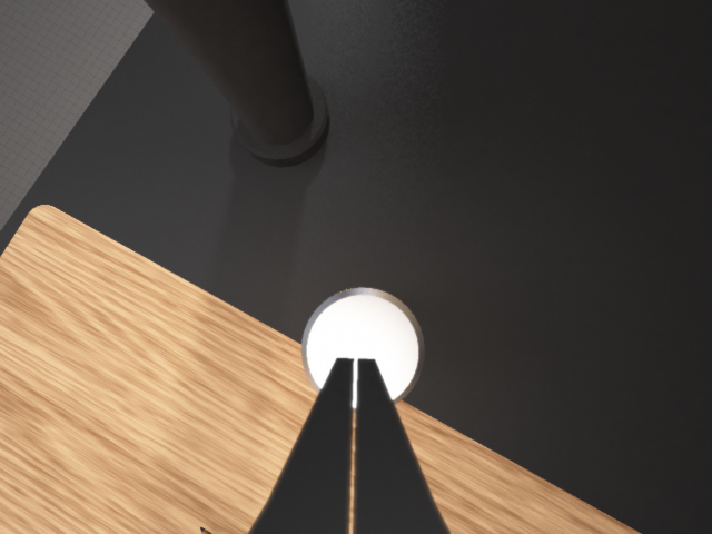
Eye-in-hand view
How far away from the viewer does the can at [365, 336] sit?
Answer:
17 centimeters.
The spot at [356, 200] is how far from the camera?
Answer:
30 centimeters.
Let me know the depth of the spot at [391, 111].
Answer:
31 centimeters.
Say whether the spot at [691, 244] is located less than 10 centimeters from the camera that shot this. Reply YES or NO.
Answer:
NO.
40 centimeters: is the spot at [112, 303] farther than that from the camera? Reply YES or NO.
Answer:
NO.
